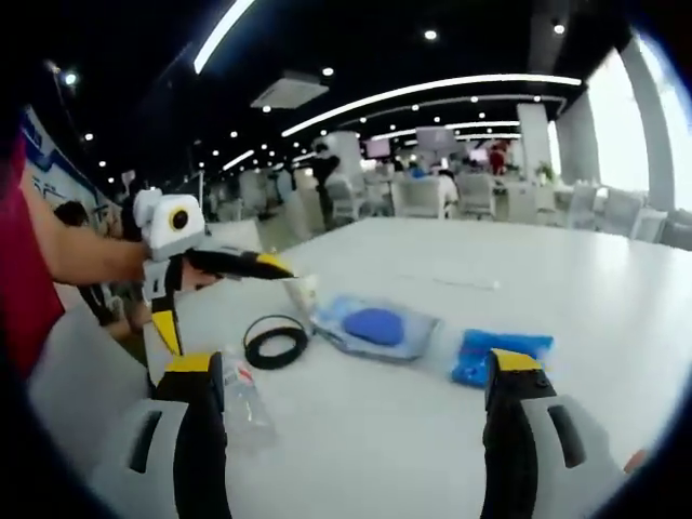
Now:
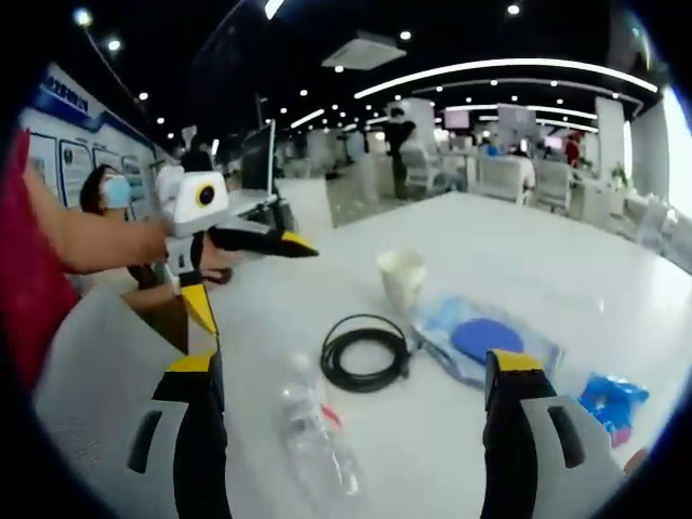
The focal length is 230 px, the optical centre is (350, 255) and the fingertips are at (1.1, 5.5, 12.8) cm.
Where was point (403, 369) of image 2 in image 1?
[302, 350]
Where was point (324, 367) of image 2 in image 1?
[247, 357]
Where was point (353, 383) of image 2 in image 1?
[266, 363]
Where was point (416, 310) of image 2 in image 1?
[314, 309]
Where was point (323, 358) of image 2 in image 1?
[246, 353]
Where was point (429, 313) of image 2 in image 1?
[324, 309]
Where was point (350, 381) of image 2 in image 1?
[264, 362]
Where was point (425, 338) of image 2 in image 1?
[319, 327]
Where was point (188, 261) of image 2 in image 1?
[162, 285]
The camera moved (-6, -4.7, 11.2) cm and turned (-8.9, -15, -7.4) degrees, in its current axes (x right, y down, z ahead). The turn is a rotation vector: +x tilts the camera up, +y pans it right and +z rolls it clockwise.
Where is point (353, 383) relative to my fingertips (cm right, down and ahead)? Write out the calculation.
Same point in image 1: (266, 363)
Lens distortion: significant, but it mostly cancels in the depth
Without the rotation = (266, 363) rotated by (8.9, 15, 7.4) degrees = (323, 310)
Disparity in y = 310 - 383 = -73 px
Pixels from centre = 310 - 255 = 55 px
Depth = (focal length · move down - pixels from centre · move ahead) / disparity = (230 · (-4.7) - 55 · 11.2) / (-73) = (-1081 - 616) / (-73) = -1697 / (-73) = 23.2 cm
Right of the camera ≈ 0.3 cm
Down from the camera ≈ 14.5 cm
Offset = (right, down, depth) - fingertips = (0.3, 14.5, 23.2) - (1.1, 5.5, 12.8) = (-0.8, 9.0, 10.4) cm
If I closed now, would that point be between the fingertips? no
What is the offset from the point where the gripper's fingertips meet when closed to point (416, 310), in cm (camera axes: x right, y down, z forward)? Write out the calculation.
Same point in image 1: (314, 309)
Lens distortion: too large to triangulate
Estimated depth ≈ 34.5 cm
Right of the camera ≈ 10.5 cm
Down from the camera ≈ 8.8 cm
Offset = (right, down, depth) - fingertips = (10.5, 8.8, 34.5) - (1.1, 5.5, 12.8) = (9.4, 3.3, 21.7) cm
If I closed now, would that point be between the fingertips? no
